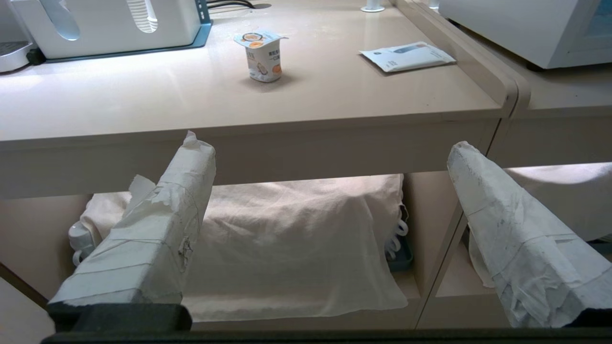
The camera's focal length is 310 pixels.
**In terms of depth, which comes first from the camera: point [224, 128] or the cup near [262, 56]?**
Point [224, 128].

**Depth of point [426, 312] from the viewer? No need to be exact.**
76 cm.

**In terms of depth, which comes first from the camera: point [108, 132] or point [532, 41]?**
Point [108, 132].

**Compare point [328, 289] with point [371, 139]: which one is closer to the camera?**
Point [371, 139].

**Could you estimate how far point [563, 77] is from the camera? No need to be exact.**
43 cm.

